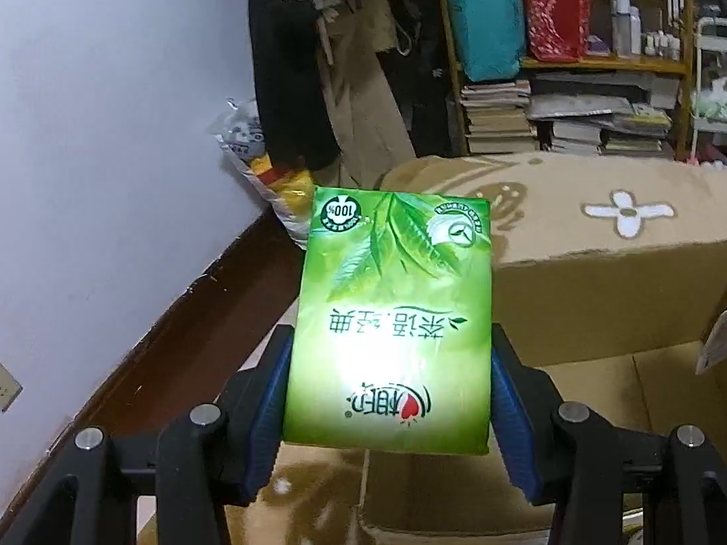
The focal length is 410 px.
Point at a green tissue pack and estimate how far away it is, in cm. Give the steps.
Pixel: (390, 314)
Edge pixels: (296, 315), (491, 328)
Span in pixels = sqrt((491 - 296)^2 + (328 - 315)^2) = 195 px
True span ≈ 5.0 cm
Depth = focal length * true span / span in pixels = 410 * 5.0 / 195 = 10.5 cm
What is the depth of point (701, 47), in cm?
76.4
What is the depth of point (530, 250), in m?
0.398
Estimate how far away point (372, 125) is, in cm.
111.8
